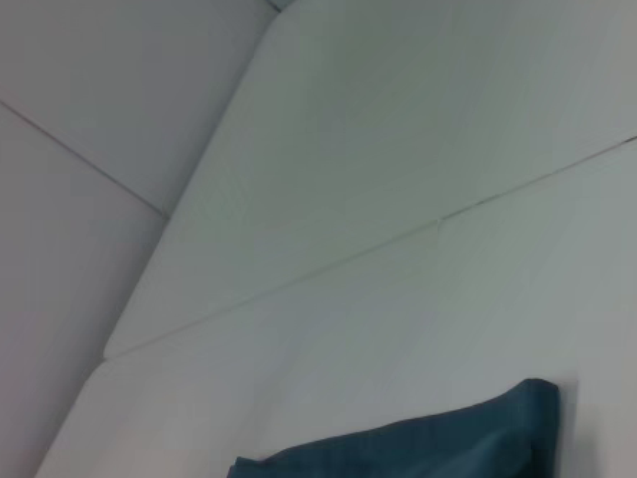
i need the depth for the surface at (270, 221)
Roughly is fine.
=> 839 mm.
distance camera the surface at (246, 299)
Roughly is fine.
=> 770 mm.
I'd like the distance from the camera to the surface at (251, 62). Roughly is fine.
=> 1304 mm.
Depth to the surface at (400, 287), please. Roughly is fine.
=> 568 mm.
